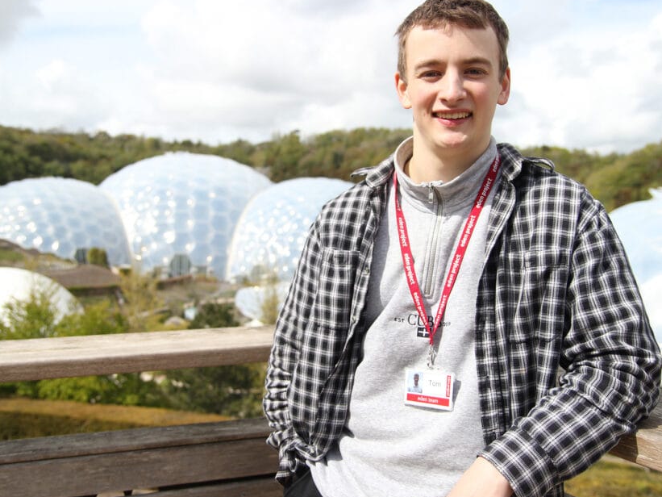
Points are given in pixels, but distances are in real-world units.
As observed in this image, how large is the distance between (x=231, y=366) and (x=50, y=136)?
45.7m

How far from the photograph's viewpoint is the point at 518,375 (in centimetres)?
125

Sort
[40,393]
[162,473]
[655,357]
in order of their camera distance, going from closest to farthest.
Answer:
[655,357]
[162,473]
[40,393]

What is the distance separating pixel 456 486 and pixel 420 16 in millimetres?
939

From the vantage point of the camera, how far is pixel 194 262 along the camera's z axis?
19.3 meters

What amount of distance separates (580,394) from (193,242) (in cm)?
1893

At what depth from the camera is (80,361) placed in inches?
67.0

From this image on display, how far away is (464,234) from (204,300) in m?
15.4

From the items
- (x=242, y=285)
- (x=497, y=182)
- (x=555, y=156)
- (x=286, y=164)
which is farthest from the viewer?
(x=286, y=164)

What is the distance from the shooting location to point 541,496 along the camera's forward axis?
1.13 metres

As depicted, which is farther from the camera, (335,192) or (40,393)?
(335,192)

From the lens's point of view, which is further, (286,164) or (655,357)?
(286,164)

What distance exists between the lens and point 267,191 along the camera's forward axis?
67.2 ft

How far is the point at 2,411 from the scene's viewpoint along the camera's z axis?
6.90m

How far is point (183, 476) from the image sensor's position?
188 cm

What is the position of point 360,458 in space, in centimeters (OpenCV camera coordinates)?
(6, 45, 136)

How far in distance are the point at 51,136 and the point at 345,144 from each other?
22.9 m

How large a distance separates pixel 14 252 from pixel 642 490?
58.7 feet

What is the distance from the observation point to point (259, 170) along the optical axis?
47.8 metres

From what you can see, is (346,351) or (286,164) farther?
(286,164)

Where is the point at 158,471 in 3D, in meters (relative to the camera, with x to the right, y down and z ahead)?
(-0.51, 0.66, 1.86)

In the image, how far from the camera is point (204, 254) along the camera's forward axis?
19.4m

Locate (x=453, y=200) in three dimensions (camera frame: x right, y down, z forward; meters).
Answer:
(0.27, -0.10, 1.39)
